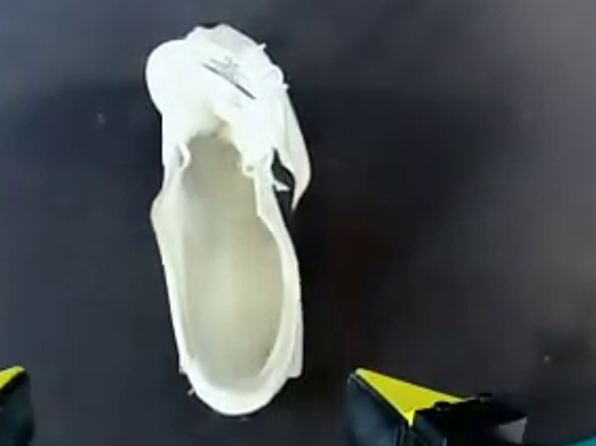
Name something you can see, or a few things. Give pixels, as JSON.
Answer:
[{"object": "shoe", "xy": [230, 232]}]

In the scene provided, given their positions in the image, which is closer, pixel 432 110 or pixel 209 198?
pixel 209 198

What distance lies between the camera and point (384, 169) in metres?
0.369

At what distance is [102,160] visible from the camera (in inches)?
14.01

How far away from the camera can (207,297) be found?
0.268m

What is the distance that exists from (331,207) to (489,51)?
0.772ft

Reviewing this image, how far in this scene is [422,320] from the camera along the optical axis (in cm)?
34.9

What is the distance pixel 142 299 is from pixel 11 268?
0.422ft

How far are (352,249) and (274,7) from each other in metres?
0.237

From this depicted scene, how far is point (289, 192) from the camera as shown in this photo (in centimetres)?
35.8

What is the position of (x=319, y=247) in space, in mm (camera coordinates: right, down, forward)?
(17, 19, 354)

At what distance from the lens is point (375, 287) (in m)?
0.351

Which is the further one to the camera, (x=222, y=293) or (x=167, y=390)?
(x=167, y=390)

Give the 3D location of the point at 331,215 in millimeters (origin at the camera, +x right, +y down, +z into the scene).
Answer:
(27, -6, 359)

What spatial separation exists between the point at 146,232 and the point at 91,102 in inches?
5.37

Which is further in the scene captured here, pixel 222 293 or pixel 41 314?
pixel 41 314

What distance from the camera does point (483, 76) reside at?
392 mm

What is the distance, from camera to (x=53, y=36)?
37.5 centimetres
